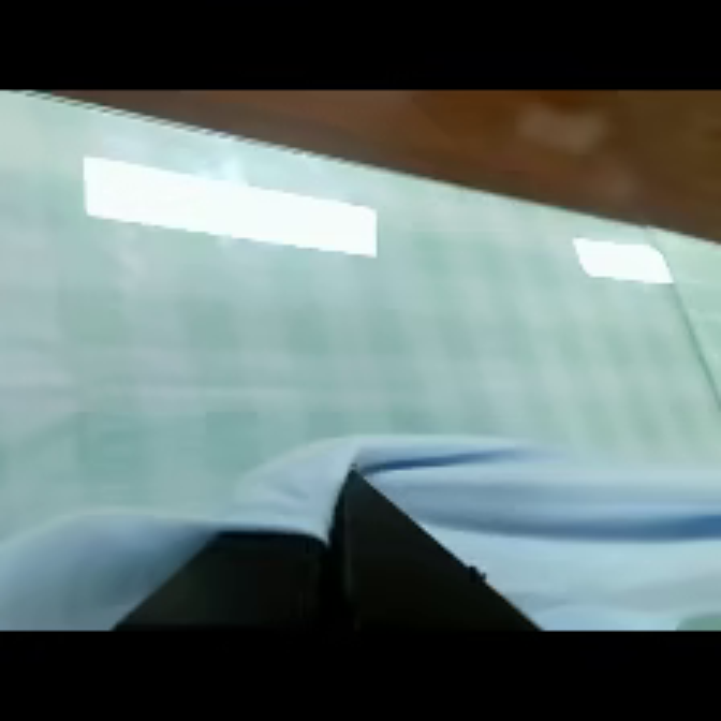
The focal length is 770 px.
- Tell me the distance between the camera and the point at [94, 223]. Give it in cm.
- 48.4 cm
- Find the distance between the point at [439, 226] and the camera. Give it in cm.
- 69.0 cm
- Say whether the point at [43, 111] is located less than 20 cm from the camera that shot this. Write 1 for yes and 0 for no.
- 0
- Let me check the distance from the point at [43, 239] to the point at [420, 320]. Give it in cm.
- 29.8 cm
